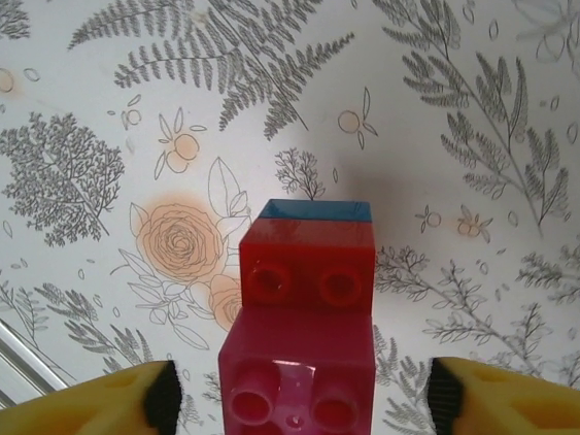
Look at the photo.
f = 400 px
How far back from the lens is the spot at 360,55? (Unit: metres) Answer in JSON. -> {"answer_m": 0.147}
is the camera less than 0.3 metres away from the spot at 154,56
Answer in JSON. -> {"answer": true}
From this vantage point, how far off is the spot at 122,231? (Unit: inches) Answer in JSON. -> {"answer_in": 7.3}
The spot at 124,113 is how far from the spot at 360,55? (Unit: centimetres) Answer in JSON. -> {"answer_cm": 9.7}
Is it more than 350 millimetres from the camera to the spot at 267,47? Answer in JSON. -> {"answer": false}
